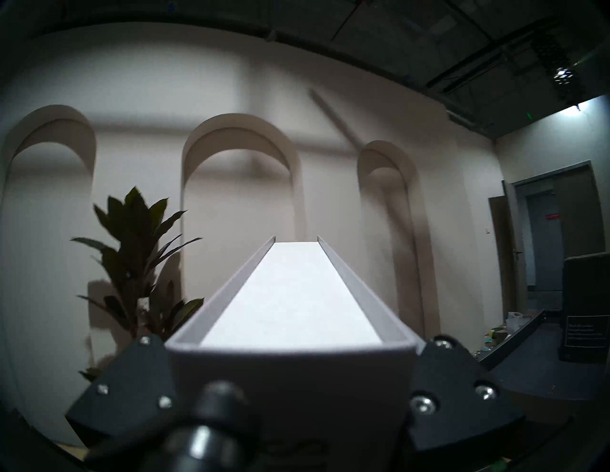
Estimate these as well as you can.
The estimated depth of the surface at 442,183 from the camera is 230.9cm.
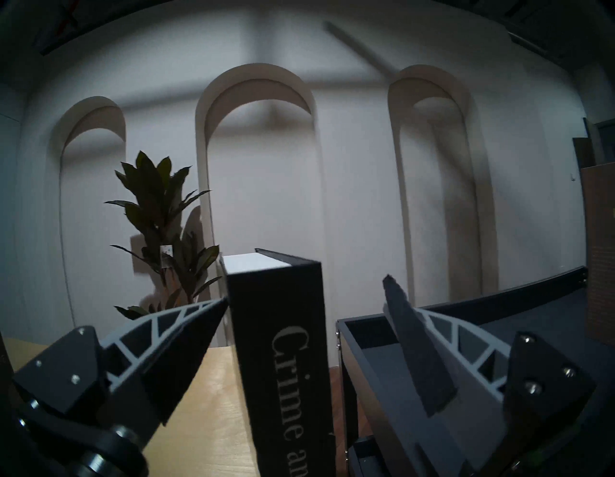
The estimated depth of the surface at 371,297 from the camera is 152.4cm.
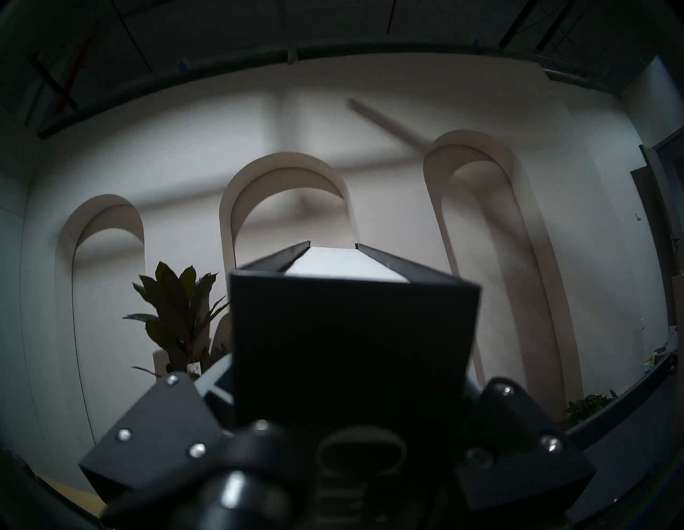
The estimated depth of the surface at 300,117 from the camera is 166.2cm.
